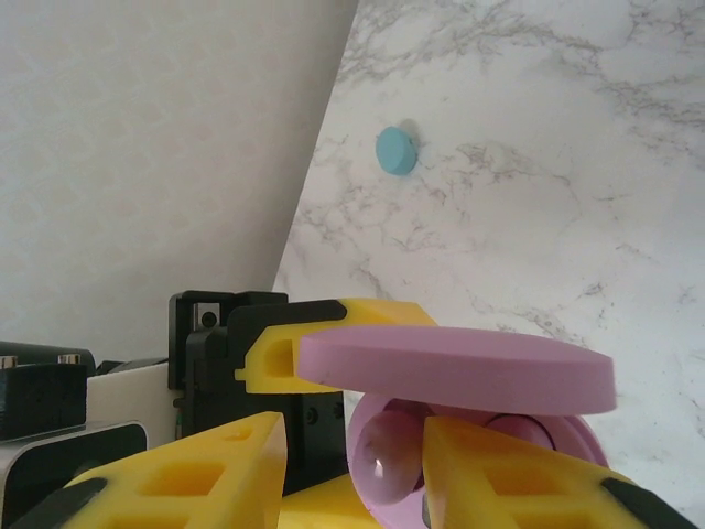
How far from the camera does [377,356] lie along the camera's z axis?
0.070 meters

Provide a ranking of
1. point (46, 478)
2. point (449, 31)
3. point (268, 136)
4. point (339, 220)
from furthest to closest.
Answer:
point (268, 136) > point (339, 220) > point (449, 31) > point (46, 478)

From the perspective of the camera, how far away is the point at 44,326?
57.6 cm

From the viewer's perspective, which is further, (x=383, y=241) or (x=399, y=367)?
(x=383, y=241)

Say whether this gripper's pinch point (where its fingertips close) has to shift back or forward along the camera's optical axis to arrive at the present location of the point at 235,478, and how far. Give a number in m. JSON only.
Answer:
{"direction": "back", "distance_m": 0.029}

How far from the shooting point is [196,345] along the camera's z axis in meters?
0.139

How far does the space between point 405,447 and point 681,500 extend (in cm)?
28.5

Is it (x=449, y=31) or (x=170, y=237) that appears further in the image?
(x=170, y=237)

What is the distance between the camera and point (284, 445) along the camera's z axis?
0.096 metres

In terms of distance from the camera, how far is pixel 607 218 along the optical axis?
33.2 cm

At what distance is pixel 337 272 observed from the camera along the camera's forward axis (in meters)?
0.580

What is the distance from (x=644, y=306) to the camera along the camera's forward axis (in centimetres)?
30.3

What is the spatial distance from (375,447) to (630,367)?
0.932 ft

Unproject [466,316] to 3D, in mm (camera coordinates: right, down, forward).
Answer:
(109, 47, 416)

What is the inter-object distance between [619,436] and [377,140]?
0.381 meters

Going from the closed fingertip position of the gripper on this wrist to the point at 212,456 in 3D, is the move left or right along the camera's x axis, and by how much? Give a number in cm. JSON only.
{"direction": "left", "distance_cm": 2.4}

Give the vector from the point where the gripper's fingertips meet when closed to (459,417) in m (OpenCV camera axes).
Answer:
(0.021, -0.005, -0.005)

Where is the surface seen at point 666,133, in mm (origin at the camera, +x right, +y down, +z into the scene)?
(226, -97, 310)

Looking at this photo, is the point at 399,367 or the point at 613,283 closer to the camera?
the point at 399,367

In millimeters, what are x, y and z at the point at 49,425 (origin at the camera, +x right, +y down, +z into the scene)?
(-74, 38, 104)

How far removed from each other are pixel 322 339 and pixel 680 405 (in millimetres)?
306

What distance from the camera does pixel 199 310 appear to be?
6.17 inches

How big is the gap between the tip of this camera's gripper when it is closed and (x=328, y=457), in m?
0.076

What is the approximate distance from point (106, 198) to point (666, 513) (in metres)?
0.652

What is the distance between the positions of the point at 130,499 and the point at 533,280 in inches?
14.28

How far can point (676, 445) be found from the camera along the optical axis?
10.95 inches

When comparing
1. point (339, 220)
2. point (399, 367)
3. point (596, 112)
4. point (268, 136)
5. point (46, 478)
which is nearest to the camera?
point (399, 367)
